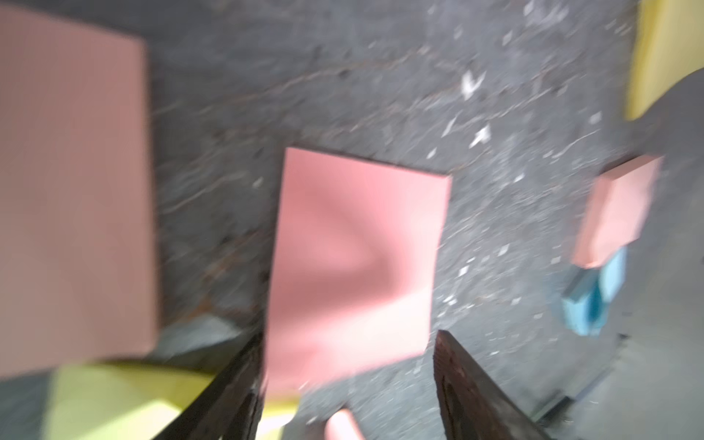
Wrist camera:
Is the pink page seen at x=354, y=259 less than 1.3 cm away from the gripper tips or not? nope
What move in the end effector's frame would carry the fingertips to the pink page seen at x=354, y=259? 0.1 cm right, 2.7 cm up and 1.7 cm forward
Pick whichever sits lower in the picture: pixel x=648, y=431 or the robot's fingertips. pixel x=648, y=431
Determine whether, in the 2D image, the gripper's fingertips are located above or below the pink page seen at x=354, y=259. below
